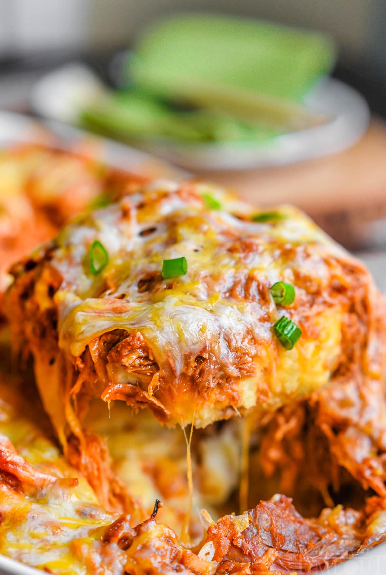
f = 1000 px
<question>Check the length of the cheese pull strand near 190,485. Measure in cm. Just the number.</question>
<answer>3.1</answer>
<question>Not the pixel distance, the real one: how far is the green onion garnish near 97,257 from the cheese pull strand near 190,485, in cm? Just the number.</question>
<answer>6.4</answer>
